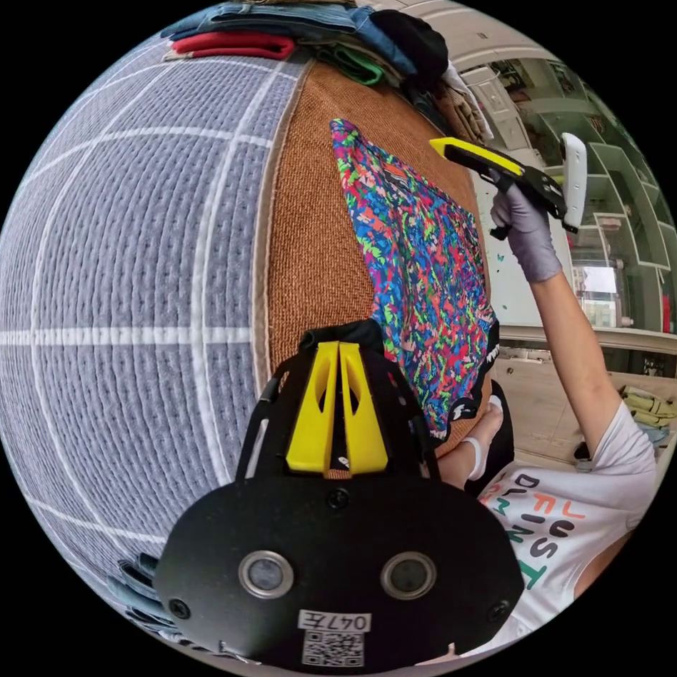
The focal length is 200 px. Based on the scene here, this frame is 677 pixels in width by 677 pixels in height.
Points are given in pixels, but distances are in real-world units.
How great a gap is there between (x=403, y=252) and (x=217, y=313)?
1.184 feet

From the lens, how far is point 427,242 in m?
0.45

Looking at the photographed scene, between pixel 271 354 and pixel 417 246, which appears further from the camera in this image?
pixel 417 246

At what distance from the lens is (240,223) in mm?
219

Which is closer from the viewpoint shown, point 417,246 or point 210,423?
point 210,423

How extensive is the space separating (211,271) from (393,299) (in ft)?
0.92

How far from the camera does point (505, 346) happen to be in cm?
198.9

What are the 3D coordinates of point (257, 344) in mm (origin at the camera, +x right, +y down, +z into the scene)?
(-101, 7, 239)

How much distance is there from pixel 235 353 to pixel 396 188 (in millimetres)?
472

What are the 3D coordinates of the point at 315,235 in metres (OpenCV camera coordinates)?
(-0.036, -0.160, 0.287)

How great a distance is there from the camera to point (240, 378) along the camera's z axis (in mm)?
229

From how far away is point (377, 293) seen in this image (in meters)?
0.34

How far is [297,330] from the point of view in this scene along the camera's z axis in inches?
10.78

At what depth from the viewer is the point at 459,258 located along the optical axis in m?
0.56

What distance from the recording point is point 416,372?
436 millimetres

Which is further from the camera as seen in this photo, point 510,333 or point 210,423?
point 510,333

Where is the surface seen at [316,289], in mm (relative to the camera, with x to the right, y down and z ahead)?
(-33, -73, 292)

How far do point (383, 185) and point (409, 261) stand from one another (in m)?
0.17

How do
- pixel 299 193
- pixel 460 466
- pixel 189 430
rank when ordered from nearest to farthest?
pixel 189 430
pixel 299 193
pixel 460 466

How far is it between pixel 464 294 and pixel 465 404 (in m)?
0.37

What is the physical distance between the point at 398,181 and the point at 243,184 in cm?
37.0

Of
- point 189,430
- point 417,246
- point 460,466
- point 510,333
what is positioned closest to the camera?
point 189,430

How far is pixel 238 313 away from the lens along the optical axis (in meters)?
0.23
